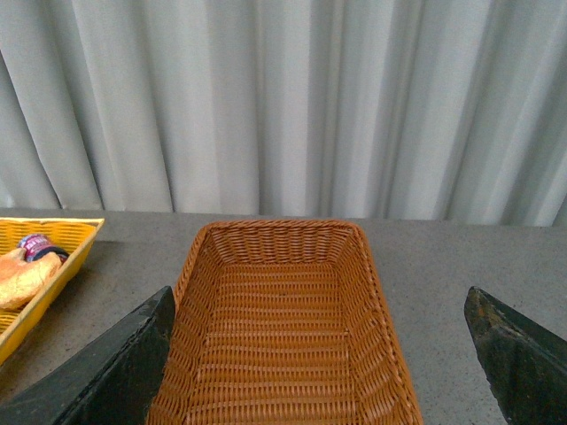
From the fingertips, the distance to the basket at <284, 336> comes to 13.6 in.
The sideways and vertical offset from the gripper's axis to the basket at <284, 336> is 0.3 in left and 10.5 in down.
